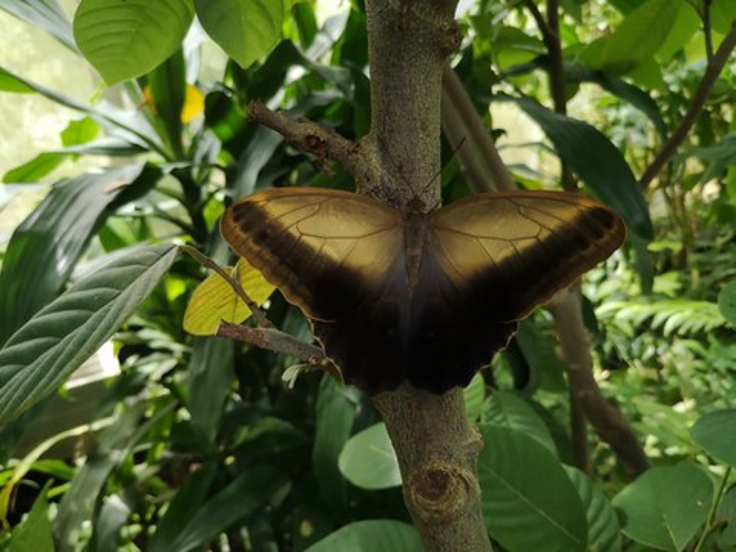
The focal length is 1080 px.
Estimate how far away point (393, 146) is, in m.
0.323
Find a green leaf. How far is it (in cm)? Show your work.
Pixel: (595, 164)
Endpoints: (528, 98), (652, 233)
Apparent size = sqrt((652 - 528)^2 + (233 - 98)^2) = 183 px
True size ≈ 10.5 cm
Distance = focal length * true size / apparent size = 1080 * 10.5 / 183 = 62.0 cm
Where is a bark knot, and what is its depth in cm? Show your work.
Pixel: (440, 491)
Endpoints: (407, 494), (477, 488)
Apparent size = sqrt((477 - 407)^2 + (494 - 488)^2) = 70 px
True size ≈ 2.1 cm
Distance = focal length * true size / apparent size = 1080 * 2.1 / 70 = 32.4 cm
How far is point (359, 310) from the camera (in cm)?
32.5
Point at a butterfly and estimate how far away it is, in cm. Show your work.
Pixel: (417, 273)
Endpoints: (239, 255), (623, 239)
Apparent size = sqrt((623 - 239)^2 + (255 - 239)^2) = 384 px
True size ≈ 11.5 cm
Distance = focal length * true size / apparent size = 1080 * 11.5 / 384 = 32.3 cm
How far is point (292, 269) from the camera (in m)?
0.326
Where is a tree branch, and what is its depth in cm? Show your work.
Pixel: (471, 138)
Endpoints: (445, 68), (494, 189)
Apparent size = sqrt((494 - 445)^2 + (189 - 68)^2) = 131 px
True size ≈ 7.2 cm
Distance = focal length * true size / apparent size = 1080 * 7.2 / 131 = 59.4 cm
